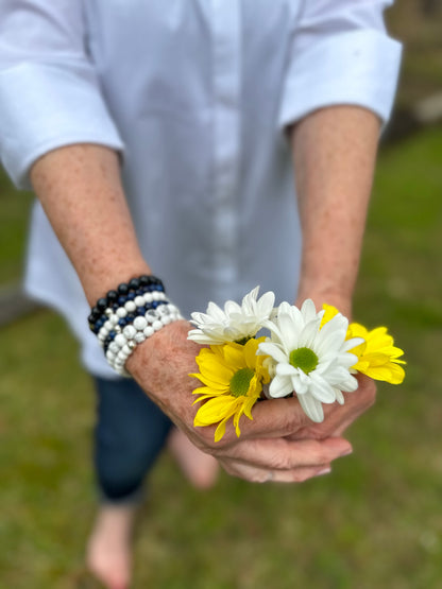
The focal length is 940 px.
Query: Can you measure the stacked bracelet near (131, 317) to the bouquet of daisies near (282, 357)? In centimetres, please.
Result: 13.8 centimeters.
Query: What's the z-distance of the bouquet of daisies near (282, 357) from the camera? In centimetres, please.
Result: 60.2 centimeters.
Query: How far off is the stacked bracelet near (131, 317) from whoever took this picture? In centimetres, please.
Result: 68.7 centimeters.
